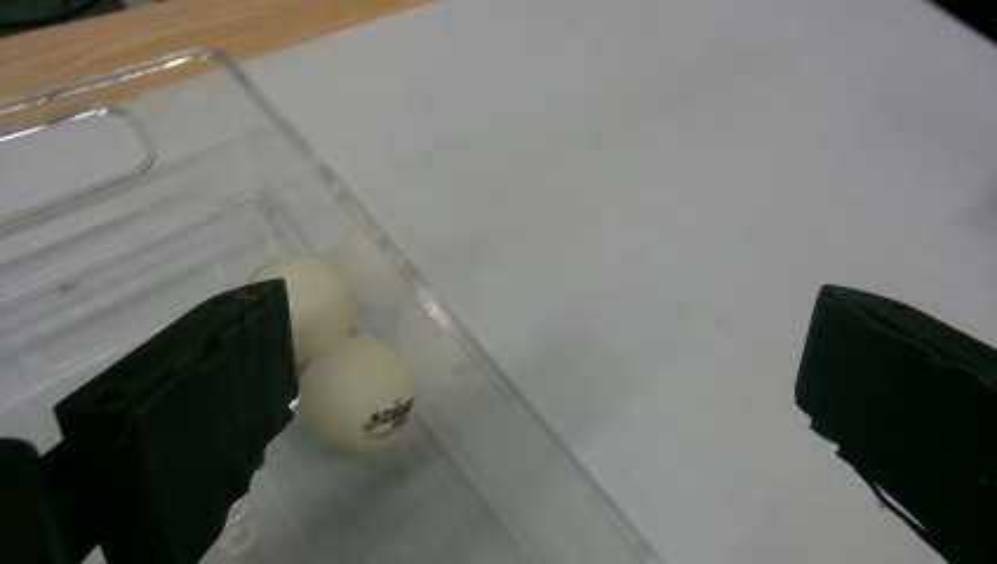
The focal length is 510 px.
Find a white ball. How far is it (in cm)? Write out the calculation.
Location: (358, 379)
Edges: (318, 437), (399, 356)
Size in the image = √((399 - 318)² + (437 - 356)²) = 115 px
True size ≈ 3.6 cm
Distance = focal length · true size / size in the image = 510 · 3.6 / 115 = 16.0 cm
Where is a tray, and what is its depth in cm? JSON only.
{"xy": [168, 189], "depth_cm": 22.8}
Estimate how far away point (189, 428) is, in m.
0.062
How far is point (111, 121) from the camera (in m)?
0.241
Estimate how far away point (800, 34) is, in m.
0.395
